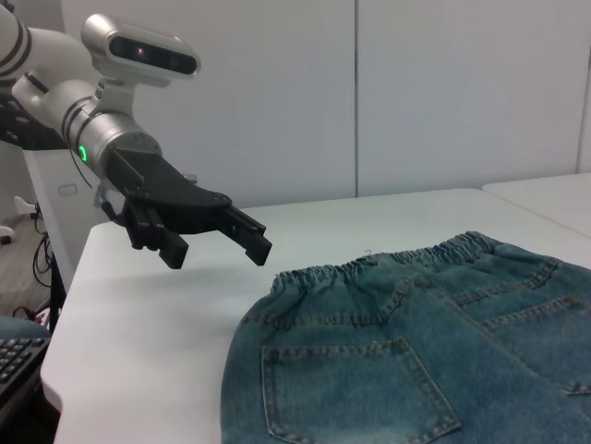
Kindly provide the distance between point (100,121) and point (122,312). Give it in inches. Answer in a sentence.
The distance separating point (100,121) and point (122,312) is roughly 6.9 in.

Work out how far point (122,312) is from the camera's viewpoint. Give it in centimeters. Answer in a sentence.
Looking through the camera, point (122,312) is about 52.8 cm away.

